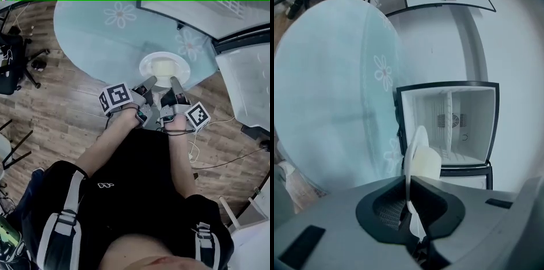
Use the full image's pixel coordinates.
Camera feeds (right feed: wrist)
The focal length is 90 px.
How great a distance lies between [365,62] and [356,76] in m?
0.070

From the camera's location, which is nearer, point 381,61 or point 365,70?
point 365,70

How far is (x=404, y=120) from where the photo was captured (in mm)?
399

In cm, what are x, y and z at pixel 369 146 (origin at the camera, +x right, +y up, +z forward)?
(-11.1, -3.3, 23.0)

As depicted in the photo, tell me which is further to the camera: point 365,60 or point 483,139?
point 483,139

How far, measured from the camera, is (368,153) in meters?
0.225

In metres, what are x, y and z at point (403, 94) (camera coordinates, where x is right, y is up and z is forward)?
(-0.026, 0.177, 0.359)

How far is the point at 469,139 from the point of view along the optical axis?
0.534m

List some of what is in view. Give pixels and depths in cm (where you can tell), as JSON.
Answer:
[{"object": "open fridge", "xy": [449, 128], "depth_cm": 40.4}, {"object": "plate", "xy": [415, 156]}]

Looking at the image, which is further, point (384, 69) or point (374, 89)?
point (384, 69)

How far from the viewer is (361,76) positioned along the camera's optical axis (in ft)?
0.608

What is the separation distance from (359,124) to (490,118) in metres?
0.506

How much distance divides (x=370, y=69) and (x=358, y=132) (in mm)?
199

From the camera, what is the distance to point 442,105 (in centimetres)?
51.5

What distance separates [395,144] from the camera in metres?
0.389

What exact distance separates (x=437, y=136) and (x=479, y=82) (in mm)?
412

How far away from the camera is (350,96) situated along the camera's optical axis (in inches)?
6.42

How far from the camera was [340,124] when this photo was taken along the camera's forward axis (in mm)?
147
